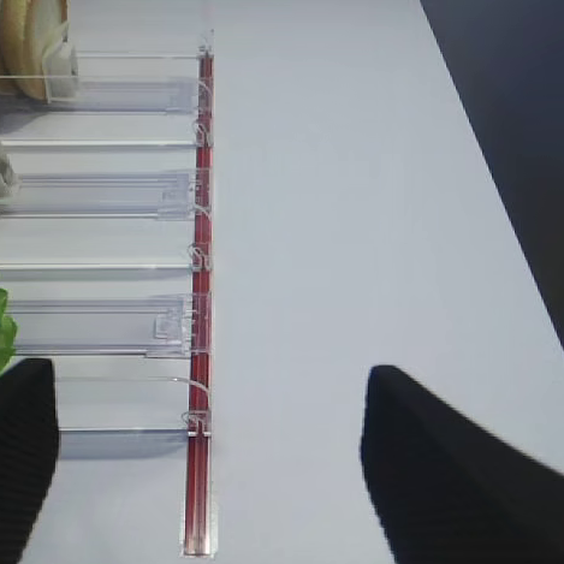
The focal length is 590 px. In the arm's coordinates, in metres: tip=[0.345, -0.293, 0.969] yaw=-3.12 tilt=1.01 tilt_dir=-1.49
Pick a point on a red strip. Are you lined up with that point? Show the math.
Red strip: pixel (201, 362)
Where the gripper would land if lowered straight down: (248, 557)
Gap right in the image: about -0.023 m
Gap up in the image: about 0.097 m
Image right, in the arm's axes = (cos(yaw), sin(yaw)) = (cos(-3.12), sin(-3.12)) = (-1.000, -0.022)
Image up, in the arm's axes = (-sin(yaw), cos(yaw)) = (0.022, -1.000)
Move = gap right * image right + gap up * image up = -0.023 * (-1.000, -0.022) + 0.097 * (0.022, -1.000) = (0.025, -0.096) m
Target = tip + move = (0.345, -0.293) + (0.025, -0.096) = (0.370, -0.389) m
Distance to move = sqrt(0.025^2 + (-0.096)^2) = 0.099 m
Lined up (within 0.02 m)? 0.099 >= 0.02, so no
